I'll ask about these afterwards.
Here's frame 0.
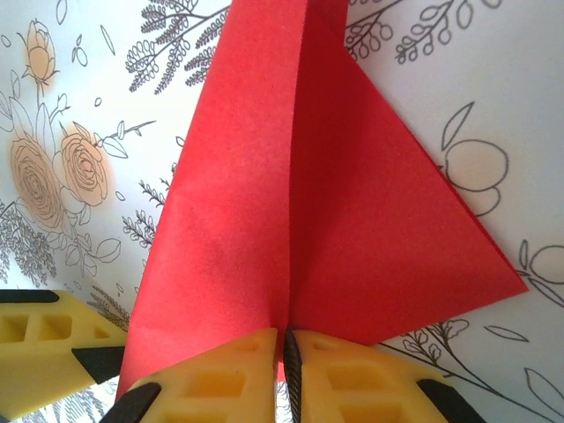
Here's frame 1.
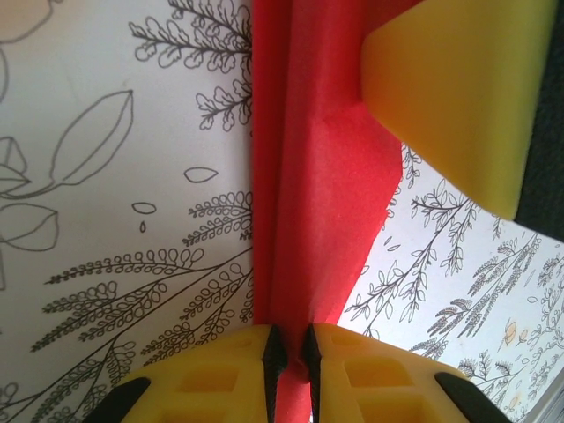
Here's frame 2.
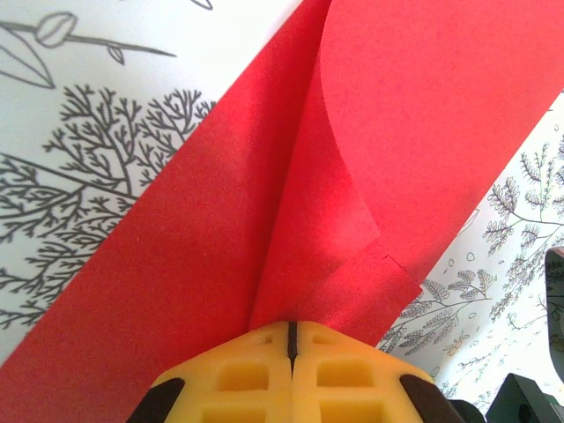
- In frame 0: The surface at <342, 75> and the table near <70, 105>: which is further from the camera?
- The table near <70, 105>
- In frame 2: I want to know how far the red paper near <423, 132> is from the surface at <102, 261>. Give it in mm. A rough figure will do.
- 86 mm
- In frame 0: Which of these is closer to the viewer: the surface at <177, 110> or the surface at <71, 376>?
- The surface at <177, 110>
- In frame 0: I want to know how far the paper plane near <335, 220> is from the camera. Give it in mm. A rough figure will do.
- 69 mm
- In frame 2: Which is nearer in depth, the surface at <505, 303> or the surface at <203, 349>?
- The surface at <203, 349>
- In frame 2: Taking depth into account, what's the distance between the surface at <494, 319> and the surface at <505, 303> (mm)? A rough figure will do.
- 10 mm
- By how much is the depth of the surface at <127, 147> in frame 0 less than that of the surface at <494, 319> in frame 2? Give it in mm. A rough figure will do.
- 69 mm
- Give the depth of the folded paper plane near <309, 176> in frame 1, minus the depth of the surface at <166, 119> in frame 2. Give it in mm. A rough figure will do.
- 20 mm
